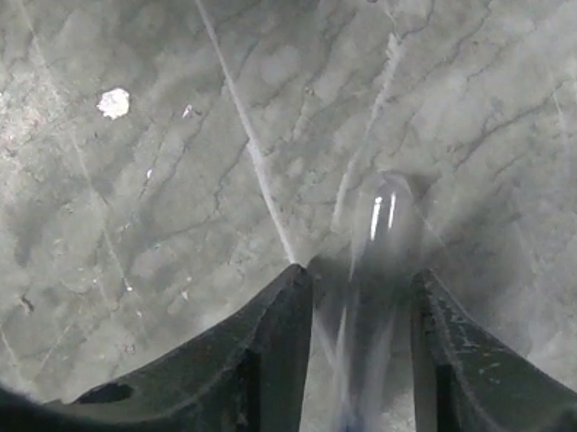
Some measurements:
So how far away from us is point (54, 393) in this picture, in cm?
17.2 cm.
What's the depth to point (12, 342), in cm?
17.1 cm.
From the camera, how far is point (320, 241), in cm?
15.2 cm.
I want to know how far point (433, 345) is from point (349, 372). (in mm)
65 mm.
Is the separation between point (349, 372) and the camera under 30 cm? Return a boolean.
True
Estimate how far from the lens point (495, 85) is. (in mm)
137 mm.
